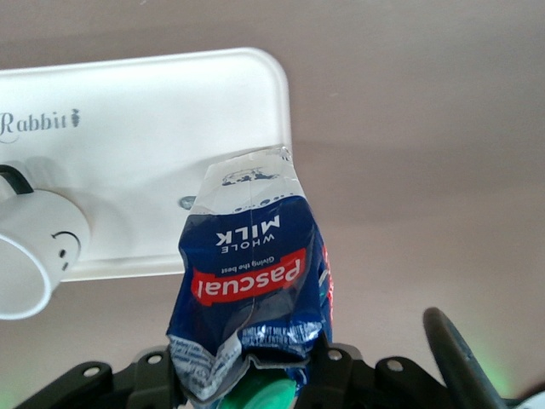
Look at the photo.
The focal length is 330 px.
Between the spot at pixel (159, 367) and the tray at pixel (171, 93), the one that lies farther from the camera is the tray at pixel (171, 93).
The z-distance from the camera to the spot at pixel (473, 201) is 13.8 inches.
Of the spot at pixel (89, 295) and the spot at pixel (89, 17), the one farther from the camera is the spot at pixel (89, 295).
